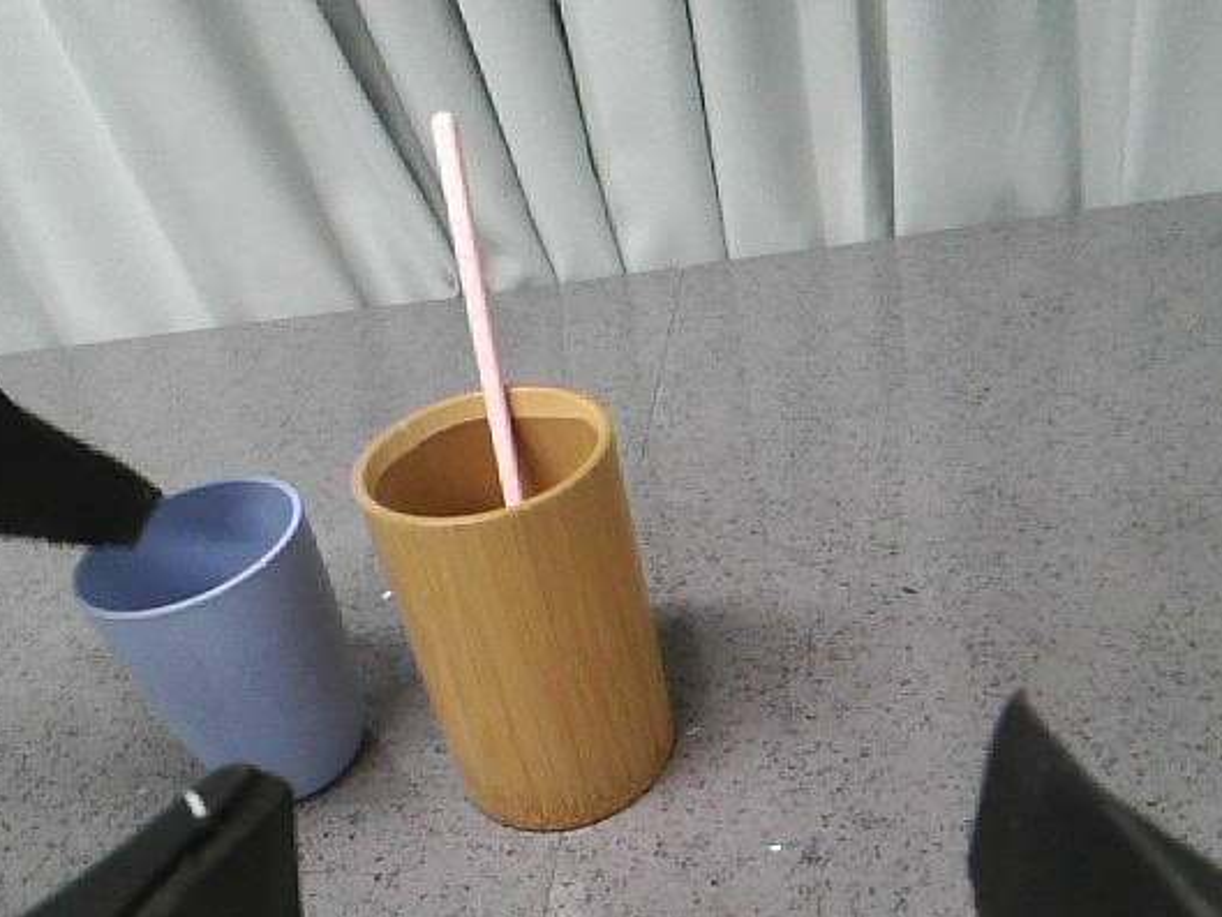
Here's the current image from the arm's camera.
If you cropped rows off the bottom of the photo one at a time, which of the cup at (x=220, y=613) or the pale pink chopstick at (x=444, y=128) would disappear first?
the cup
If your gaze crosses the photo side to side and lands on the cup at (x=220, y=613) later than the pale pink chopstick at (x=444, y=128), which edge is it heading toward, right or left?
left
